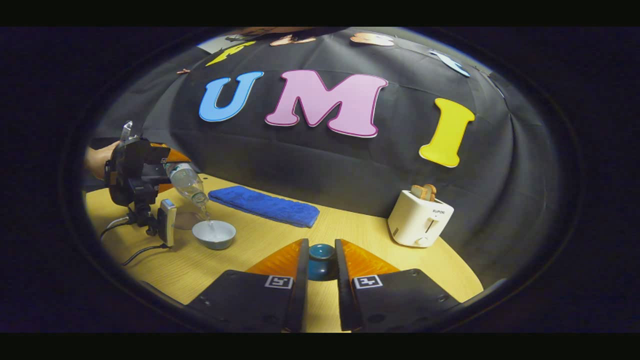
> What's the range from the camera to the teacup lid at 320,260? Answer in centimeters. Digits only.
11.9
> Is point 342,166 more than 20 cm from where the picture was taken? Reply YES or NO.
YES.
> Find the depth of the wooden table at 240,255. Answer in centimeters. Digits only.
22.7
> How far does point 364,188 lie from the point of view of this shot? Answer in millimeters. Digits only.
526
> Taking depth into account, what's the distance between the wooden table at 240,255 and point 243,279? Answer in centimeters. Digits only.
21.2
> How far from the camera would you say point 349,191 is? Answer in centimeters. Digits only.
54.2
